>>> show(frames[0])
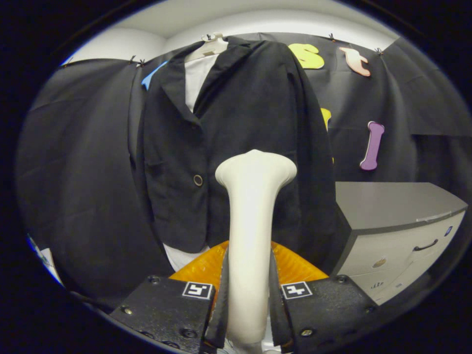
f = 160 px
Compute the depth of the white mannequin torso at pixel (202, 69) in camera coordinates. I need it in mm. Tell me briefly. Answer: Somewhere near 301 mm.
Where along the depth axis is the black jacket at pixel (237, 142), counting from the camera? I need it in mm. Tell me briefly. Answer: About 297 mm.
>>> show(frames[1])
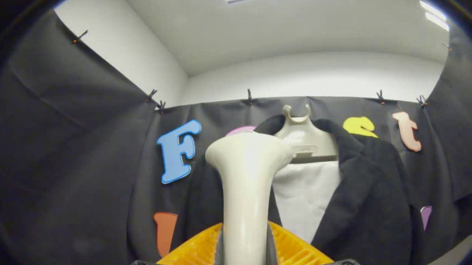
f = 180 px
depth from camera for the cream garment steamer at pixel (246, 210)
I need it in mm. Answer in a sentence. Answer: It's 111 mm away.
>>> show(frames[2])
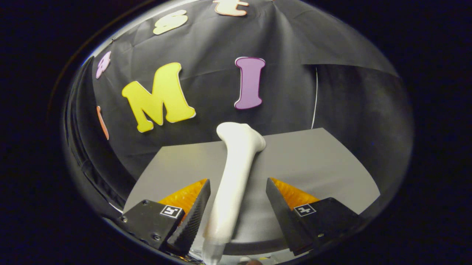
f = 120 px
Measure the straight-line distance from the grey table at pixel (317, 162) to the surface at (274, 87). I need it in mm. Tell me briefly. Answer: Somewhere around 513 mm.
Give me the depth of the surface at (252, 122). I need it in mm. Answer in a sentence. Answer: Its depth is about 677 mm.
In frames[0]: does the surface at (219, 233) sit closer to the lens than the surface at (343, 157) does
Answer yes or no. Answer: Yes.
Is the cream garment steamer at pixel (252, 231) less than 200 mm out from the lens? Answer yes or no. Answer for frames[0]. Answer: Yes.
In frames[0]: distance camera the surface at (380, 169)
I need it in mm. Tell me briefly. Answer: Close to 643 mm.
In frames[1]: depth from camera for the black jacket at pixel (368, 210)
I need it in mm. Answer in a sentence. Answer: The camera is 181 mm from the black jacket at pixel (368, 210).
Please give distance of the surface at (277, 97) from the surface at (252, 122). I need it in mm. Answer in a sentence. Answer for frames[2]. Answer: I'd say 212 mm.
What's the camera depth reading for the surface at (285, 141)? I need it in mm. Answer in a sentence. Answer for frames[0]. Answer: The depth is 279 mm.
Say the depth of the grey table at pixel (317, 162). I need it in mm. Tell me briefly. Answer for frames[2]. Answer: About 219 mm.
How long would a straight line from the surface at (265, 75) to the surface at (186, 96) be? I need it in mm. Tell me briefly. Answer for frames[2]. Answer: roughly 406 mm
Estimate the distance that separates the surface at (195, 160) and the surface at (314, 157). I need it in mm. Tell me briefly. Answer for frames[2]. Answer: Best guess: 284 mm.
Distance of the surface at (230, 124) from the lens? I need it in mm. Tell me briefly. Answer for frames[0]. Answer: About 299 mm.
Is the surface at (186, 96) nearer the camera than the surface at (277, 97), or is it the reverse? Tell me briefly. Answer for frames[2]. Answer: The surface at (186, 96), I think.
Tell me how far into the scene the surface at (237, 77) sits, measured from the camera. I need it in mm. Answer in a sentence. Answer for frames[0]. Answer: It's about 287 mm away.
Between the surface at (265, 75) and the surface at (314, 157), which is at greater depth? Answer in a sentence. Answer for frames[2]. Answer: It would be the surface at (265, 75).
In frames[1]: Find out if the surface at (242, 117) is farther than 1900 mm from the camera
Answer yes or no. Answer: No.
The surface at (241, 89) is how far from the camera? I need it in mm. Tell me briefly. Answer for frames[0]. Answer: About 289 mm from the camera.
